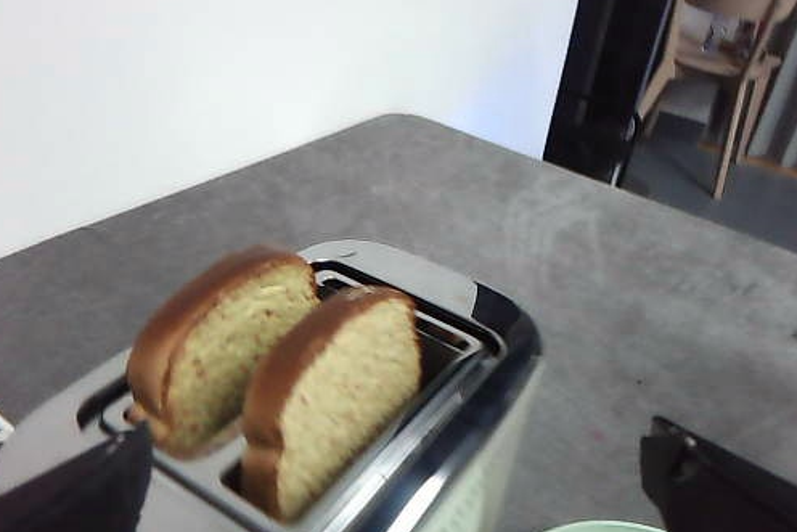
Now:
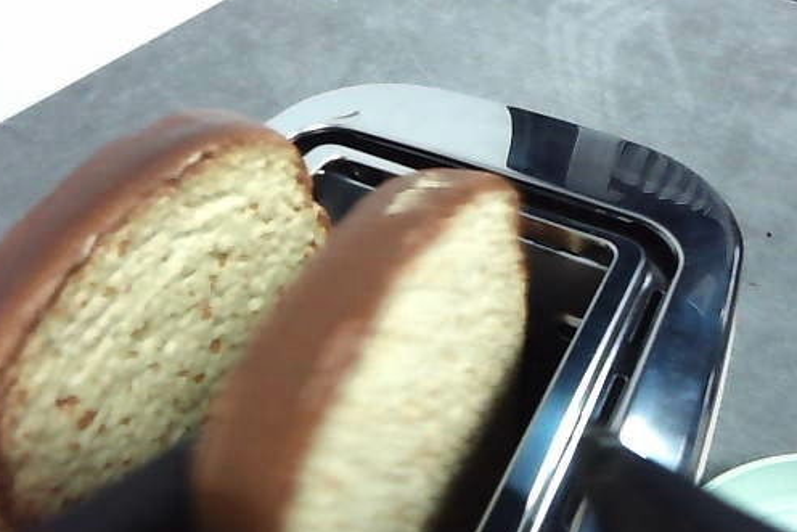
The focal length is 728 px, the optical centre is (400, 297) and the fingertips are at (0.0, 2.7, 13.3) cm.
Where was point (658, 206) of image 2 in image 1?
[501, 328]
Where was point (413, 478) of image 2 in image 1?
[342, 427]
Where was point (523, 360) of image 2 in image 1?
[412, 396]
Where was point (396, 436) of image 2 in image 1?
[336, 399]
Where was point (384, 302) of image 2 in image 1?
[338, 331]
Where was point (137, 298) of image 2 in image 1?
[232, 323]
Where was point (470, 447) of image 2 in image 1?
[374, 430]
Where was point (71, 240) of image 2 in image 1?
[214, 290]
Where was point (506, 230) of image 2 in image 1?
[407, 320]
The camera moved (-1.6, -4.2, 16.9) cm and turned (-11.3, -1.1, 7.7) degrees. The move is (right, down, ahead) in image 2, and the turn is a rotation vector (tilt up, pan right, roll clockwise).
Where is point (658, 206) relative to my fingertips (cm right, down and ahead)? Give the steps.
Same point in image 1: (501, 328)
Lens distortion: small
Without the rotation = (501, 328) rotated by (11.3, 1.1, -7.7) degrees = (510, 169)
Shift in x = 510 - 658 = -148 px
Pixels from centre = 510 - 400 = 110 px
Depth = (focal length * move right - pixels from centre * move ahead) / shift = (728 * (-1.6) - 110 * 16.9) / (-148) = (-1164.8 - 1859) / (-148) = -3023.8 / (-148) = 20.4 cm
Right of the camera = (x - centre x) * depth / focal length = (658 - 400) * 20.4 / 728 = 7.2 cm
Down from the camera = (y - centre y) * depth / focal length = (206 - 297) * 20.4 / 728 = -2.5 cm
Offset = (right, down, depth) - fingertips = (7.2, -2.5, 20.4) - (0.0, 2.7, 13.3) = (7.2, -5.2, 7.1) cm
If I closed now, would that point be between the fingertips? no
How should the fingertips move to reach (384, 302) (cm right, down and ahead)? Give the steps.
Same point in image 1: (338, 331)
Lens distortion: small
Without the rotation = (338, 331) rotated by (11.3, 1.1, -7.7) degrees = (347, 194)
Shift in y = 194 - 302 = -108 px
Pixels from centre = 194 - 297 = -103 px
Depth = (focal length * move down - pixels from centre * move ahead) / shift = (728 * (-4.2) - (-103) * 16.9) / (-108) = (-3057.6 - (-1740.7)) / (-108) = -1316.9 / (-108) = 12.2 cm
Right of the camera = (x - centre x) * depth / focal length = (384 - 400) * 12.2 / 728 = -0.3 cm
Down from the camera = (y - centre y) * depth / focal length = (302 - 297) * 12.2 / 728 = 0.1 cm
Offset = (right, down, depth) - fingertips = (-0.3, 0.1, 12.2) - (0.0, 2.7, 13.3) = (-0.3, -2.6, -1.1) cm
If I closed now, would that point be between the fingertips? no
